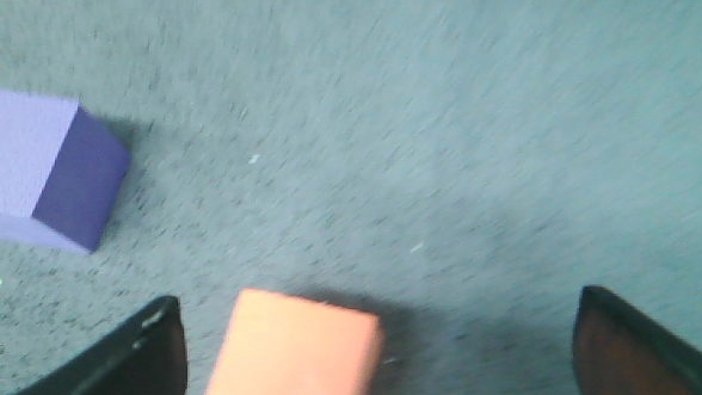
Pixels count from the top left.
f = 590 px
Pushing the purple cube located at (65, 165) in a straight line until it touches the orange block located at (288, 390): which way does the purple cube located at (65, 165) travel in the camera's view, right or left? right
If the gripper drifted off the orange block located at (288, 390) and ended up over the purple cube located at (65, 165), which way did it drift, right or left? left
